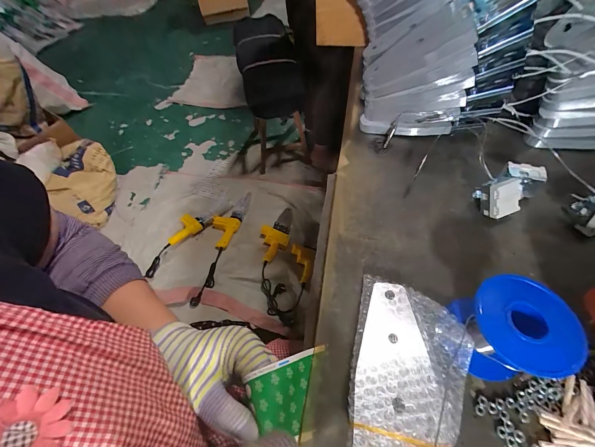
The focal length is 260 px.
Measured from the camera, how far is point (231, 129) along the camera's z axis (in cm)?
155.6

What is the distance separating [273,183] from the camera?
1300 mm

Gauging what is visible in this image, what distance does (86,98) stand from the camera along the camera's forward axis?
5.426 feet

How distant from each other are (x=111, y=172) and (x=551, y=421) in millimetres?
1584

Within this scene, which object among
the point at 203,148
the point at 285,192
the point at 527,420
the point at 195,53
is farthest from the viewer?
the point at 195,53

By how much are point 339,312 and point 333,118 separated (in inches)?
47.84

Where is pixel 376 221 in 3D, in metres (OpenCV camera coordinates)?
(0.090, -0.002, 0.295)

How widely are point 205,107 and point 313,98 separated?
0.802 m

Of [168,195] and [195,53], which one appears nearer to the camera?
[168,195]

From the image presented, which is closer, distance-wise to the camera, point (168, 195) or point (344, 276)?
point (344, 276)

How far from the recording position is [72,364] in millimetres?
160

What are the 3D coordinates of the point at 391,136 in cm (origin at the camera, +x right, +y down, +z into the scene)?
(12.7, -11.8, 35.5)

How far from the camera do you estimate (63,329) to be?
163 millimetres

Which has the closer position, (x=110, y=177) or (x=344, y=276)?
(x=344, y=276)

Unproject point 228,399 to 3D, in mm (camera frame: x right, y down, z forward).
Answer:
(-54, 137, 204)

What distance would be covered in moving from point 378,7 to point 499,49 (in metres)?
0.215

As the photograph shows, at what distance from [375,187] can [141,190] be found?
54.24 inches

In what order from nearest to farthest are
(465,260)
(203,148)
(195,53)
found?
1. (465,260)
2. (203,148)
3. (195,53)

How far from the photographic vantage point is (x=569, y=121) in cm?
31.5

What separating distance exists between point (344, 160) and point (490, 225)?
0.183 meters

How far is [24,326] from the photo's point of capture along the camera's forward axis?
0.482ft

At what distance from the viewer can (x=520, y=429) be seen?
19.5 centimetres

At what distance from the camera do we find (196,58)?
1.860m
